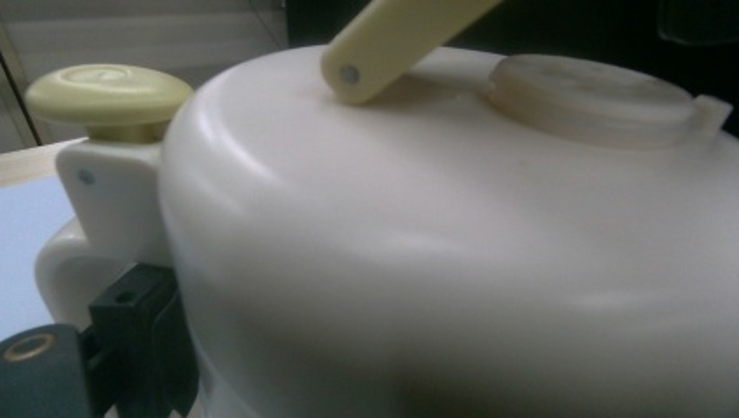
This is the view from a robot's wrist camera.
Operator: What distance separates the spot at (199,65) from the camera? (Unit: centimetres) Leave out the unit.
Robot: 129.0
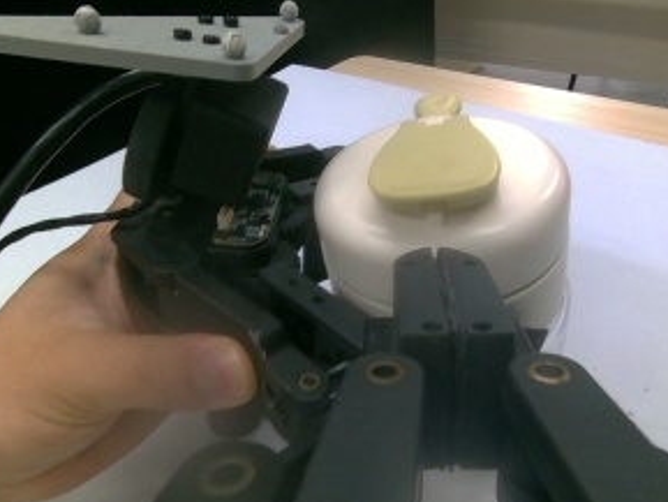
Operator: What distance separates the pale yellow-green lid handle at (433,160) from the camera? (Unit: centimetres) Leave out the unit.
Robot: 13.5
